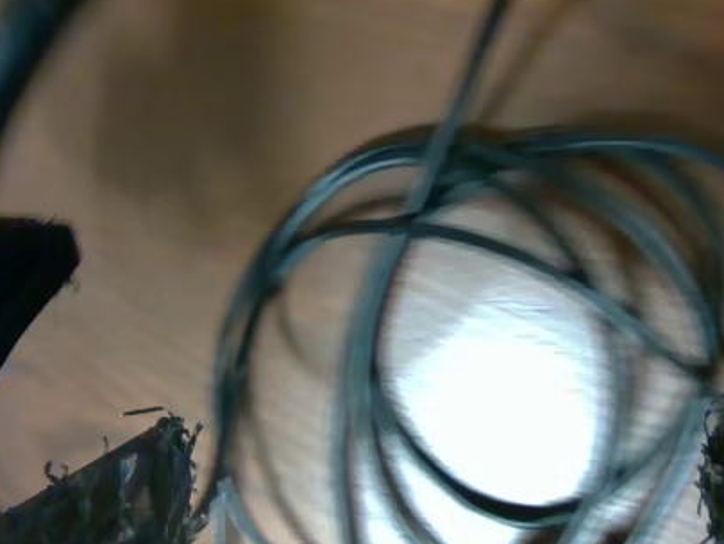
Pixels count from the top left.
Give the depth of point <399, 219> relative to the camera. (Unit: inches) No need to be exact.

Its depth is about 7 in.

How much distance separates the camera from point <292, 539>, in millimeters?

About 219 mm.

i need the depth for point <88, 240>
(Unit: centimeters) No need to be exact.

Somewhere near 25 cm.

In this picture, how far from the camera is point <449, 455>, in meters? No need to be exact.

Around 0.18 m.

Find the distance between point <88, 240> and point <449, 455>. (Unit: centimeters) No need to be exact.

Somewhere around 17 cm.

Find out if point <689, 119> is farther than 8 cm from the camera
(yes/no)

yes

